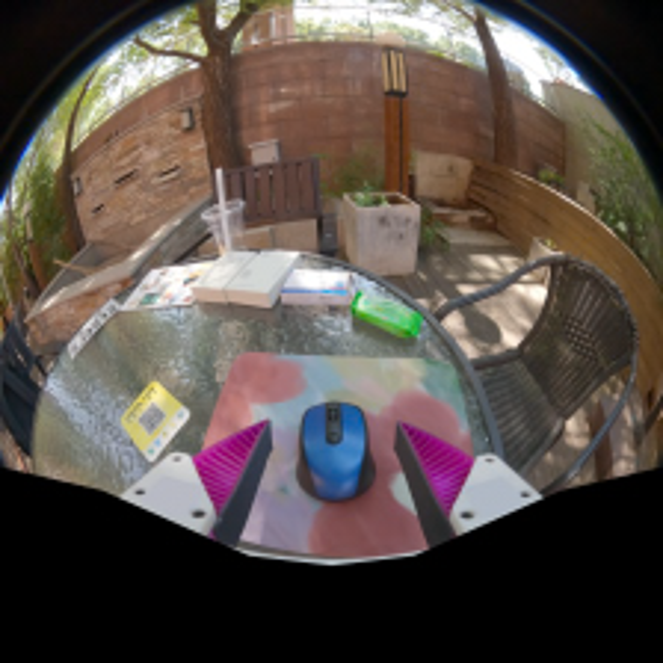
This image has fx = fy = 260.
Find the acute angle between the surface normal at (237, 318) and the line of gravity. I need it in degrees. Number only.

0

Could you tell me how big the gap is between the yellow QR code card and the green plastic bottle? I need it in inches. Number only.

9.0

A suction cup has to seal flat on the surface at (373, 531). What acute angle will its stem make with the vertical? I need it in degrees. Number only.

1

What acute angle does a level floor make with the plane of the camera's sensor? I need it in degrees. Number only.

46

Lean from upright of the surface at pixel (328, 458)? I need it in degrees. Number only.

87

